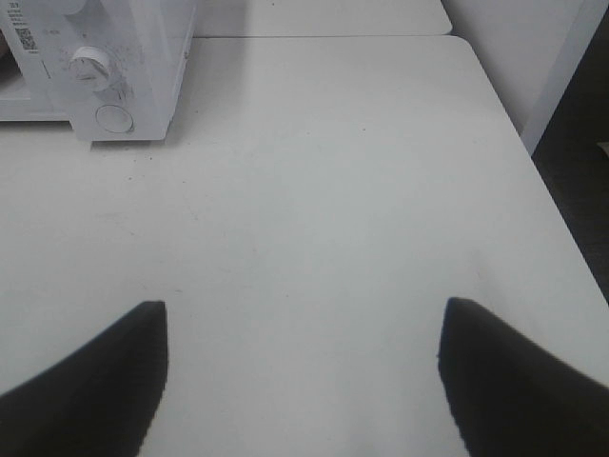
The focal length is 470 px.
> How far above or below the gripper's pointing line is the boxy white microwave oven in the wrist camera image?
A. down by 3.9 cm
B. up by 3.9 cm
B.
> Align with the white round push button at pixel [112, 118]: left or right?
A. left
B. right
A.
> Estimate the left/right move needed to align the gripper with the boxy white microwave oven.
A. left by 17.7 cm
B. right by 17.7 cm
A.
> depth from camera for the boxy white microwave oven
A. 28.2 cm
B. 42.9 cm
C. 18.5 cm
B.
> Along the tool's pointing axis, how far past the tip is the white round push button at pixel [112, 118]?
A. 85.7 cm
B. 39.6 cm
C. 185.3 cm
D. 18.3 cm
B.
